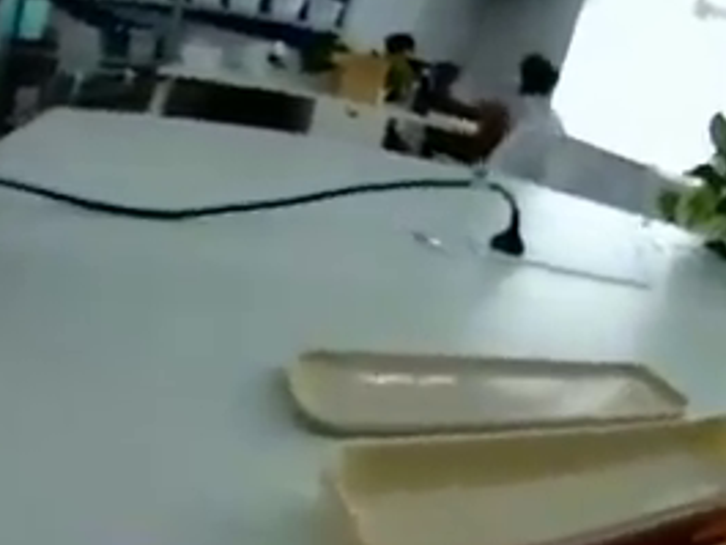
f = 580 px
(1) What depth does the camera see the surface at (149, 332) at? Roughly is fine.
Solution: 26 cm
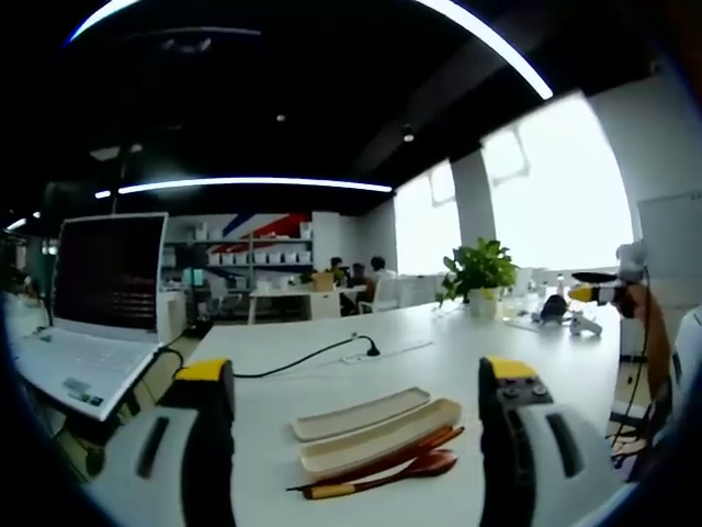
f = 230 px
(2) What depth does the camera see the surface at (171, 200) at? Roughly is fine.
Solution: 404 cm
